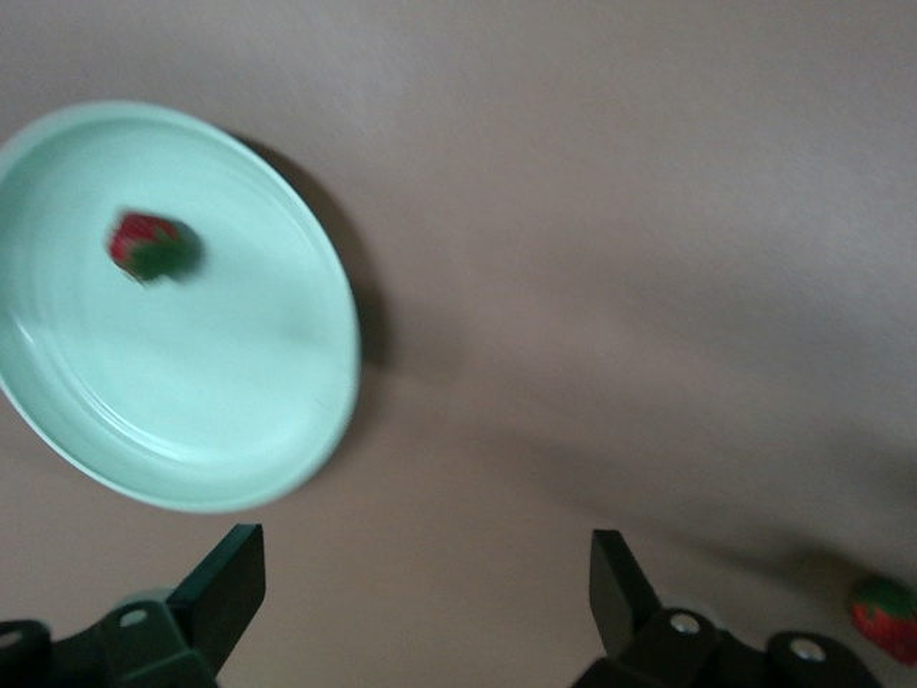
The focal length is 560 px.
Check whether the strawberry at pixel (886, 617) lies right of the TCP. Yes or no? yes
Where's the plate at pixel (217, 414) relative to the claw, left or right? left
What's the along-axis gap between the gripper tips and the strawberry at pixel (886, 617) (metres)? 0.103m
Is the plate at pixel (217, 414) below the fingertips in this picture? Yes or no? no
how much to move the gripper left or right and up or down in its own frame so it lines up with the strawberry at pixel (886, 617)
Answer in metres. right: 0.219m and down: 0.079m
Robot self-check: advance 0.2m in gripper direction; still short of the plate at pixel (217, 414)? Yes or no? no
